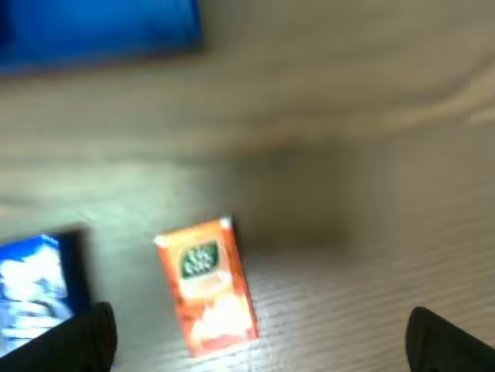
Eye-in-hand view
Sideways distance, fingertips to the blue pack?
left: 116 mm
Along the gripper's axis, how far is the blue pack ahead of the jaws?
55 mm
